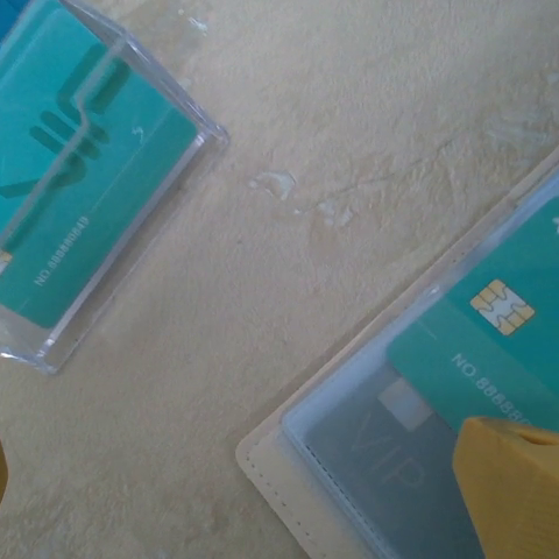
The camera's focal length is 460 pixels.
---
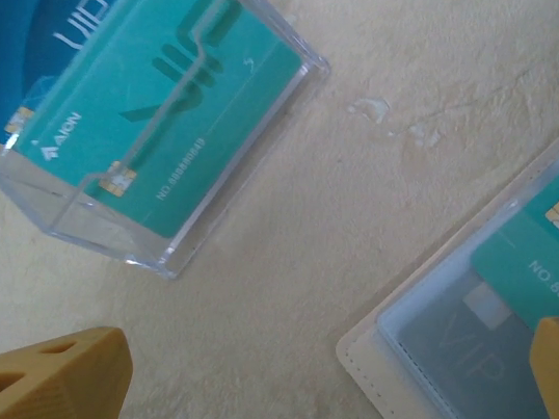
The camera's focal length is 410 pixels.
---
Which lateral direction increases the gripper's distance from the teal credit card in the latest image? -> Right
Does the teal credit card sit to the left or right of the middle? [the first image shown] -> Left
